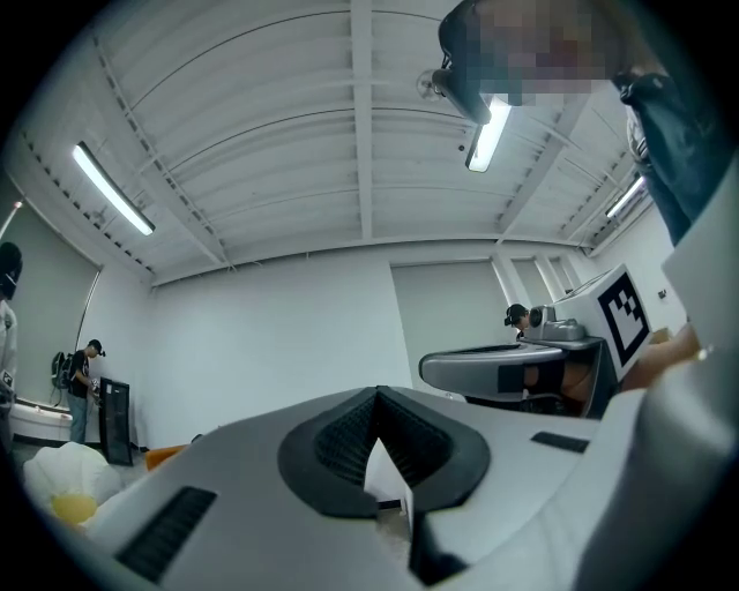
Q: Need depth of the spot at (x=343, y=341) from the camera.
A: ~1.55 meters
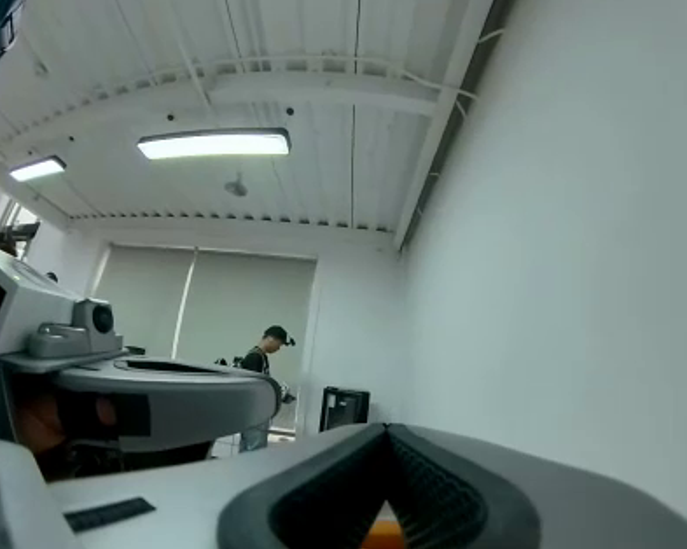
Q: Need depth of the spot at (x=534, y=161) from the camera.
A: ~0.67 meters
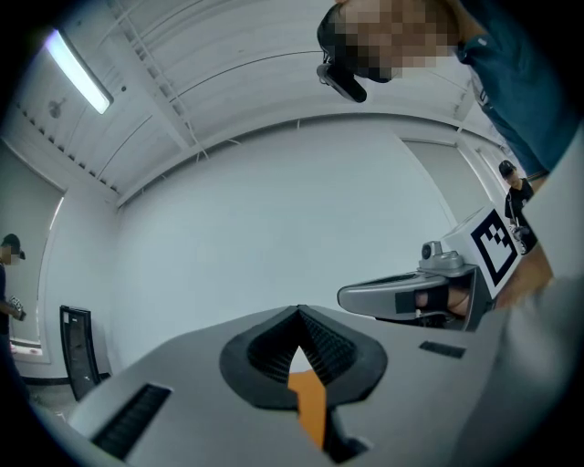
Q: Need depth of the spot at (x=305, y=206) from the camera.
A: ~0.84 meters
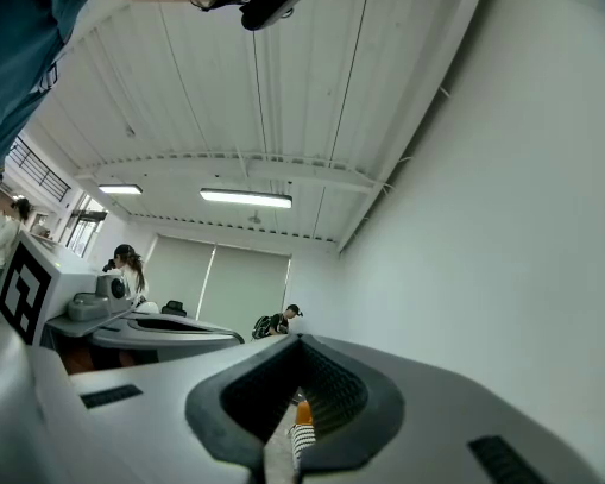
Q: Need depth of the spot at (x=335, y=306) from the camera.
A: ~3.06 meters
